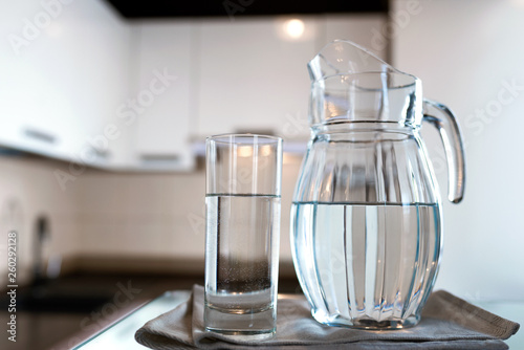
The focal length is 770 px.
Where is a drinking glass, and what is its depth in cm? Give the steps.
Pixel: (242, 235)
Edge pixels: (240, 335), (244, 134)
Apparent span = sqrt((244 - 240)^2 + (335 - 134)^2) = 201 px
Physical span ≈ 14.9 cm
Distance = focal length * physical span / apparent span = 770 * 14.9 / 201 = 57.1 cm
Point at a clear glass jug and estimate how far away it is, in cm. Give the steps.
Pixel: (369, 192)
Edge pixels: (369, 328), (371, 53)
Apparent span = sqrt((371 - 369)^2 + (328 - 53)^2) = 275 px
Physical span ≈ 22.1 cm
Distance = focal length * physical span / apparent span = 770 * 22.1 / 275 = 61.9 cm
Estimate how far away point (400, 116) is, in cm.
62.8
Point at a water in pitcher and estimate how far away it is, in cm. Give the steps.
Pixel: (366, 260)
Edge pixels: (293, 254), (437, 266)
Apparent span = sqrt((437 - 293)^2 + (266 - 254)^2) = 144 px
Physical span ≈ 11.3 cm
Distance = focal length * physical span / apparent span = 770 * 11.3 / 144 = 60.4 cm
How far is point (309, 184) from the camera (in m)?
0.65
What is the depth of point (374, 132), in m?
0.63
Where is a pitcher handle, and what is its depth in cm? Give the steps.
Pixel: (450, 146)
Edge pixels: (437, 102), (461, 199)
Apparent span = sqrt((461 - 437)^2 + (199 - 102)^2) = 100 px
Physical span ≈ 8.6 cm
Distance = focal length * physical span / apparent span = 770 * 8.6 / 100 = 66.2 cm
